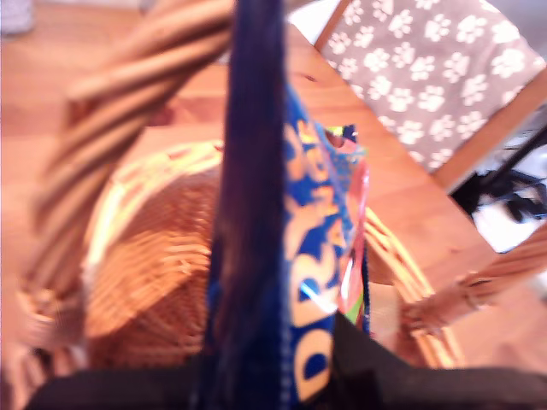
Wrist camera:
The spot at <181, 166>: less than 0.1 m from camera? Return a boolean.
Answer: False
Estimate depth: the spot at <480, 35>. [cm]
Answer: 44.6 cm.
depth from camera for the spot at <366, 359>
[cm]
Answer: 8.2 cm.
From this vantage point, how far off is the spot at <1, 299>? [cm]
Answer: 23.7 cm.
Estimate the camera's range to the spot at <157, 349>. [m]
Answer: 0.250 m.
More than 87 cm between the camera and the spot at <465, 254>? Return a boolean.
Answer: False
